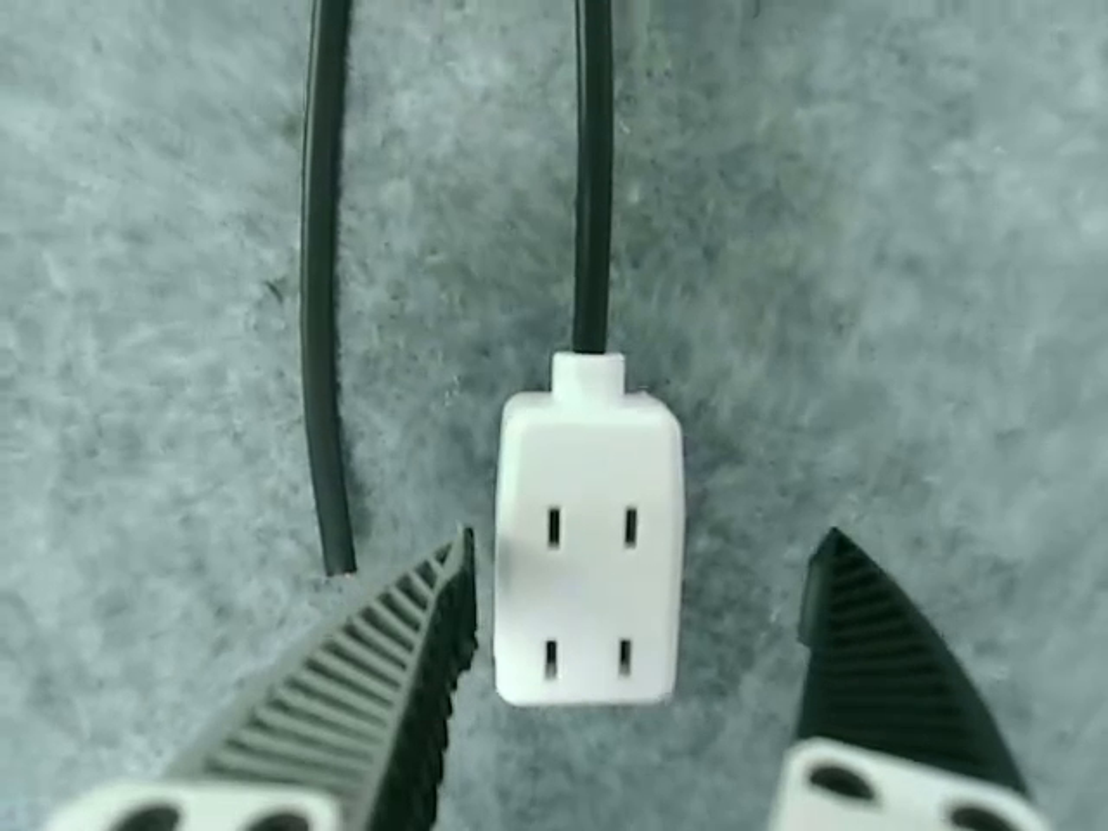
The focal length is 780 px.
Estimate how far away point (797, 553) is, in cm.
14.5
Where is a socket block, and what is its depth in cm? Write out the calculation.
Pixel: (589, 518)
Edges: (586, 703), (593, 355)
Span in pixels = √((593 − 586)² + (703 − 355)²) = 348 px
Actual span ≈ 5.6 cm
Distance = focal length × actual span / span in pixels = 780 × 5.6 / 348 = 12.6 cm
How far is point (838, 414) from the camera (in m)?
0.142
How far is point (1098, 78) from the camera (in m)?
0.134
